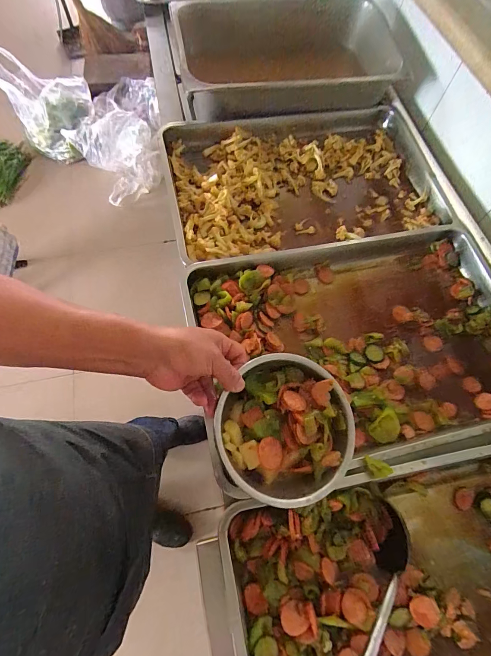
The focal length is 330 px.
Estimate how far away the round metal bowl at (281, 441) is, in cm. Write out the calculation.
Edges: (281, 352), (281, 508)
Actual size ≈ 19.7 cm
Size in pixels = 508 − 352 = 156 px
Distance = focal length × actual size / size in pixels = 330 × 19.7 / 156 = 41.7 cm
